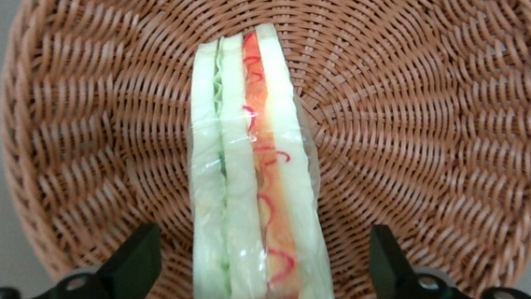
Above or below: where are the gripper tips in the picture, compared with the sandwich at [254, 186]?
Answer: Below.
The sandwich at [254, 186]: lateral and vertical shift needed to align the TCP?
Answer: 0.3 centimetres to the left, then 3.0 centimetres up.
